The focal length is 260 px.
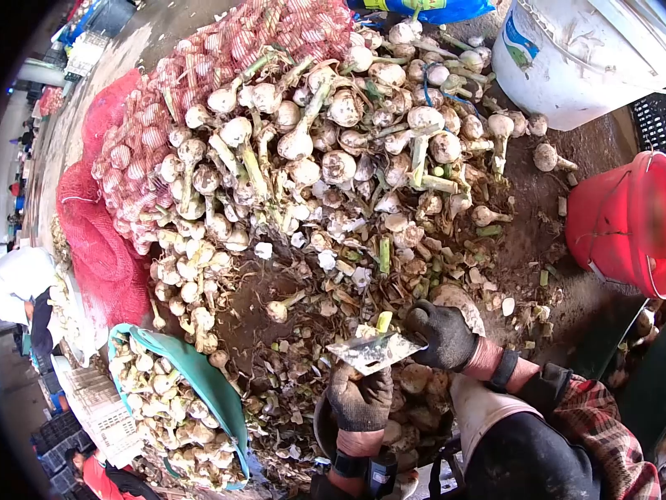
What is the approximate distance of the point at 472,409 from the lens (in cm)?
23.5

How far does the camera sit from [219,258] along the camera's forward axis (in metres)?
0.499

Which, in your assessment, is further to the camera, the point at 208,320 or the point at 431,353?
the point at 208,320

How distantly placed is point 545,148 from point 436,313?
0.392m

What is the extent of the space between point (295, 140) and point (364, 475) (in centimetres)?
46.2

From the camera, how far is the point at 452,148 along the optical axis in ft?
1.100

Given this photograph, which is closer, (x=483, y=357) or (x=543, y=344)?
(x=483, y=357)

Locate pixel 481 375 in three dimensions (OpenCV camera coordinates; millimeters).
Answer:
(188, 163, 261)

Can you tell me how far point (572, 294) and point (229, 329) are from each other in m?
0.815

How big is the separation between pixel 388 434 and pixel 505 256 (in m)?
0.395

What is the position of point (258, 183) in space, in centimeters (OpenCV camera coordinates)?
(-10.1, -8.9, 32.9)

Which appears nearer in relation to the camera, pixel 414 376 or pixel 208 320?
pixel 414 376

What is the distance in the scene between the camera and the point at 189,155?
13.53 inches

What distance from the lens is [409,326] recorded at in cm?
30.8

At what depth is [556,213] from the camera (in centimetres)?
37.7

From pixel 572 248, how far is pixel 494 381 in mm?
364

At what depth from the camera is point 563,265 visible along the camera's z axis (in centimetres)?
37.5

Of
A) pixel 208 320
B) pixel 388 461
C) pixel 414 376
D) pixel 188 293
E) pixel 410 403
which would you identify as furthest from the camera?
pixel 208 320

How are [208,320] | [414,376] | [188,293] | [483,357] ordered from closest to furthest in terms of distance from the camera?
[483,357] → [414,376] → [188,293] → [208,320]

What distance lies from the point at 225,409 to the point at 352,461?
359 mm

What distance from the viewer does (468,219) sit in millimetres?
422

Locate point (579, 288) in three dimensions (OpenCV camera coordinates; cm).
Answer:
(54.7, 8.2, 36.7)

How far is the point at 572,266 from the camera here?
367 millimetres
